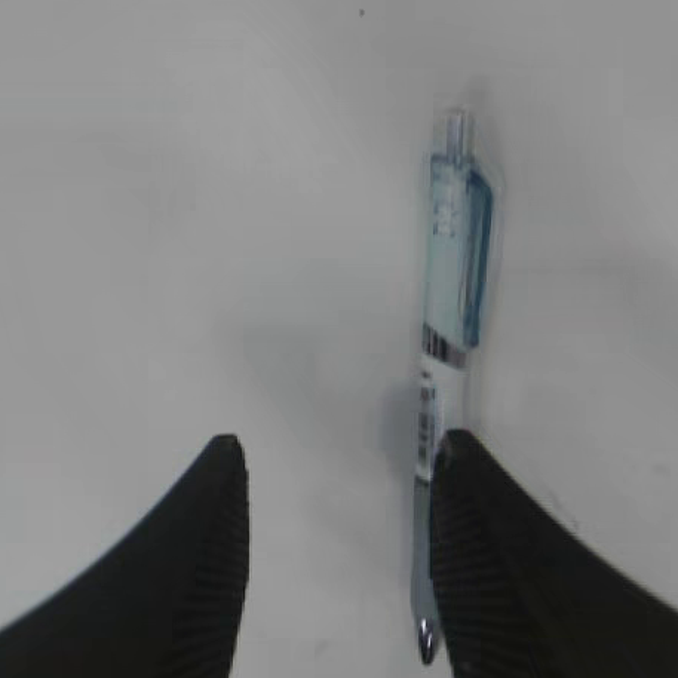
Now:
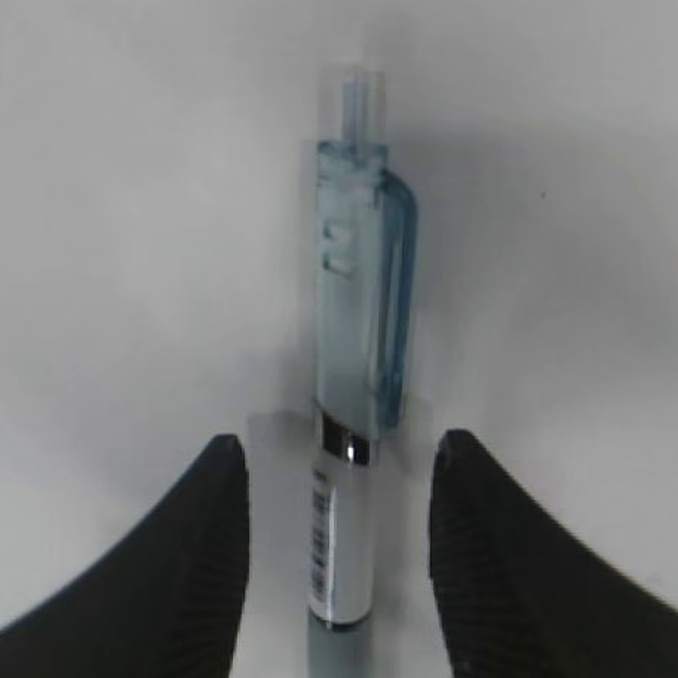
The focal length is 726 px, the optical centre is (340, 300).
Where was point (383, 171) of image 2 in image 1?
[471, 171]
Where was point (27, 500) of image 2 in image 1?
[226, 398]
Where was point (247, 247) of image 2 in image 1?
[381, 224]
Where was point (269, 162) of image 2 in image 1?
[398, 169]
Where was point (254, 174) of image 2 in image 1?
[389, 177]
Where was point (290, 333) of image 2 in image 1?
[407, 282]
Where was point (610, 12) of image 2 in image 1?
[618, 74]
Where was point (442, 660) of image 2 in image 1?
hidden
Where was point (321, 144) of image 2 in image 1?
[433, 156]
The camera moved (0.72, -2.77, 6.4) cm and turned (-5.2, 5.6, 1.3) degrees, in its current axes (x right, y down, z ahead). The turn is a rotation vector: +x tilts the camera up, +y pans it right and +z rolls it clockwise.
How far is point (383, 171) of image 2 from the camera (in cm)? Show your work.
Match in image 1: (471, 171)
Lens distortion: small
Without the rotation = (471, 171) rotated by (5.2, -5.6, -1.3) degrees = (397, 102)
Disparity in y = 102 − 171 = -69 px
Pixels from centre = 102 − 300 = -198 px
Depth = (focal length × move down − pixels from centre × move ahead) ÷ disparity = (726 × (-2.77) − (-198) × 6.4) ÷ (-69) = (-2011.02 − (-1267.2)) ÷ (-69) = -743.82 ÷ (-69) = 10.8 cm
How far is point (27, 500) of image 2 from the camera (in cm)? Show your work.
Match in image 1: (226, 398)
Lens distortion: small
Without the rotation = (226, 398) rotated by (5.2, -5.6, -1.3) degrees = (155, 336)
Disparity in y = 336 − 500 = -164 px
Pixels from centre = 336 − 300 = 36 px
Depth = (focal length × move down − pixels from centre × move ahead) ÷ disparity = (726 × (-2.77) − 36 × 6.4) ÷ (-164) = (-2011.02 − 230.4) ÷ (-164) = -2241.42 ÷ (-164) = 13.7 cm
